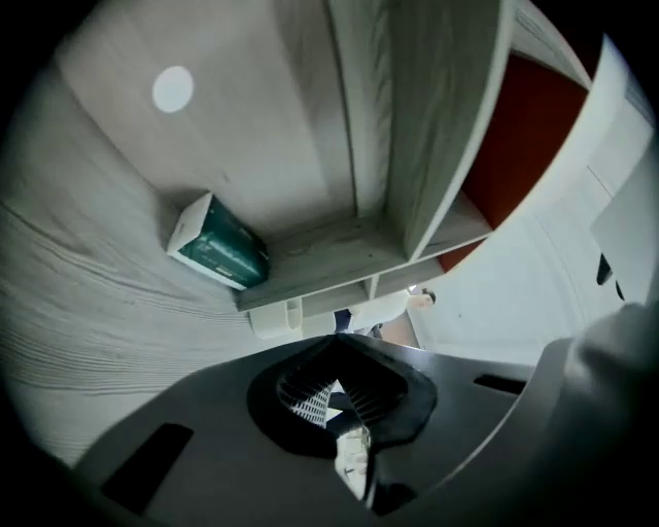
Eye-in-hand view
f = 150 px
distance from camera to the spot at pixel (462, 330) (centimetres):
244
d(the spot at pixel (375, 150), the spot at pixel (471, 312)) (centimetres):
337
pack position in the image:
(218, 247)
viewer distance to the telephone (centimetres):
not visible
